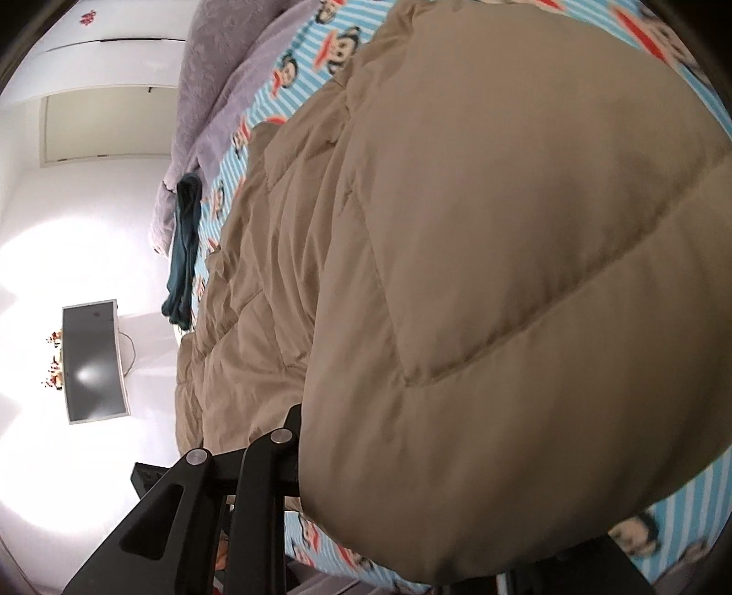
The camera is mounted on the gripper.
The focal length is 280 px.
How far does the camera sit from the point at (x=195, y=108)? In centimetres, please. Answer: ~51.9 cm
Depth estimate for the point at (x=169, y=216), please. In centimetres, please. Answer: ~84.1 cm
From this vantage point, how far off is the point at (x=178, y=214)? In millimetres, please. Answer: ~666 mm
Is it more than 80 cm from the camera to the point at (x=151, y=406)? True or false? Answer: True
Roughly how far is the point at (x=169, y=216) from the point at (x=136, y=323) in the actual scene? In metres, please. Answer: ~0.867 m
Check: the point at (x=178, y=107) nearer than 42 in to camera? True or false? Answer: True
